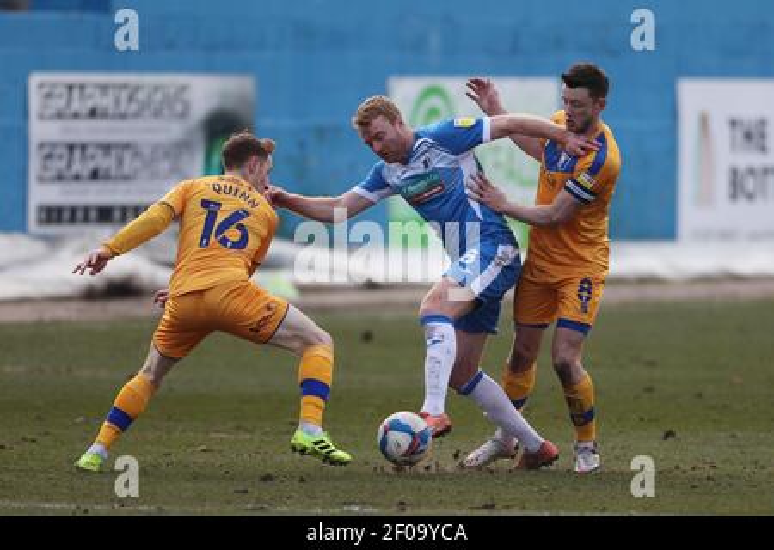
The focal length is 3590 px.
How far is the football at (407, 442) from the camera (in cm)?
1915.6
